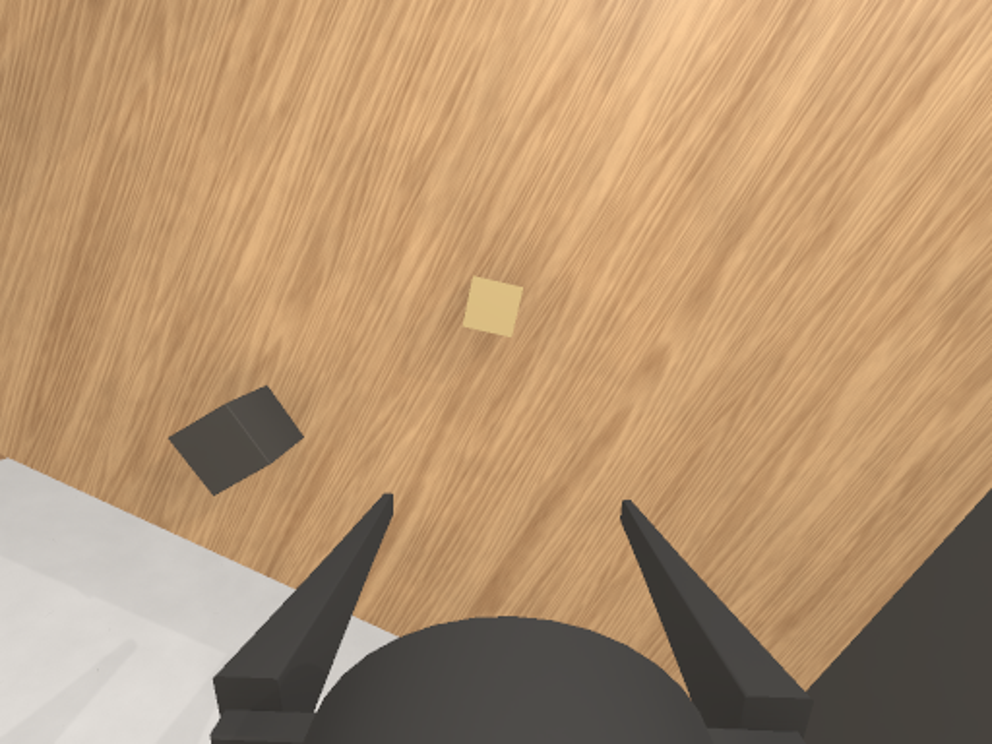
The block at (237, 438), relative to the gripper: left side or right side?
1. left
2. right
1
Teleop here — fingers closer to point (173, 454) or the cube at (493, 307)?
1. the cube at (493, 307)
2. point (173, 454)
1
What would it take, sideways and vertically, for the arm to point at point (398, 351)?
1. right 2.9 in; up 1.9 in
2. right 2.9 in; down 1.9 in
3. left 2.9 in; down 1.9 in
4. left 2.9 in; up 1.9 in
4
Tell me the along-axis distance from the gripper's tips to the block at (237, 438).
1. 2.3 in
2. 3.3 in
1
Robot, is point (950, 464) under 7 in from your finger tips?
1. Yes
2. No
2
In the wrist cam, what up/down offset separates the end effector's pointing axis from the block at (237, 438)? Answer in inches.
up 0.2 in
